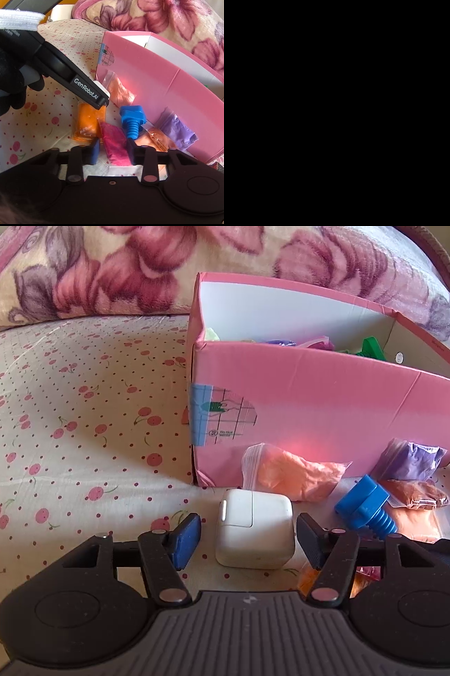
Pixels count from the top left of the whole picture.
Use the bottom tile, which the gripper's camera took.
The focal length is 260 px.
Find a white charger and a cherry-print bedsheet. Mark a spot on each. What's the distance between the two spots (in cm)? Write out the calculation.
White charger: at (255, 532), depth ≈ 13.8 cm
Cherry-print bedsheet: at (61, 420), depth ≈ 20.4 cm
Offset across the image ≈ 20.3 cm
Depth offset = 20.4 − 13.8 = 6.6 cm
Distance = √(offset across the image² + depth offset²) = √(20.3² + 6.6²) = 21.3 cm
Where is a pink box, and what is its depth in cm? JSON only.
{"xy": [320, 406], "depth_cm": 13.8}
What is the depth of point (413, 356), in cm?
27.8
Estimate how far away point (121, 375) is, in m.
0.26
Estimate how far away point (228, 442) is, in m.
0.15
